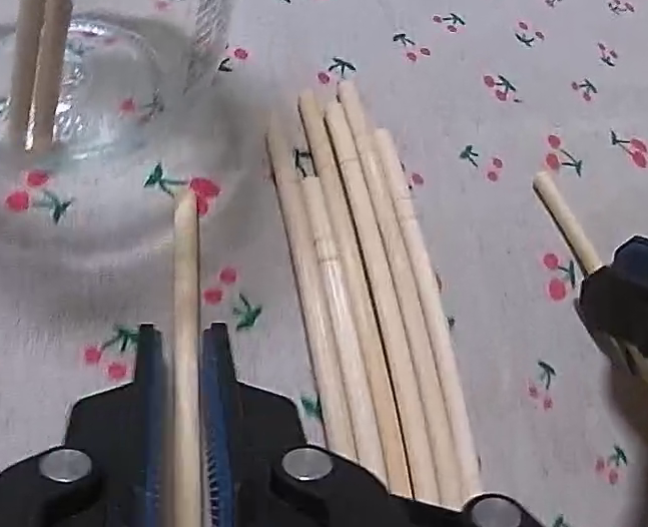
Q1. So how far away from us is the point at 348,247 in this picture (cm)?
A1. Approximately 15.4cm

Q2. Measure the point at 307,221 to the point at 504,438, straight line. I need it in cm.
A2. Approximately 7.5cm

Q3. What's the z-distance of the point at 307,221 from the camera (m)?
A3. Approximately 0.155m

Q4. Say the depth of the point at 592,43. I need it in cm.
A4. Approximately 22.7cm

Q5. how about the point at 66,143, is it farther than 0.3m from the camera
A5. No

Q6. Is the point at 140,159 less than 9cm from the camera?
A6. No

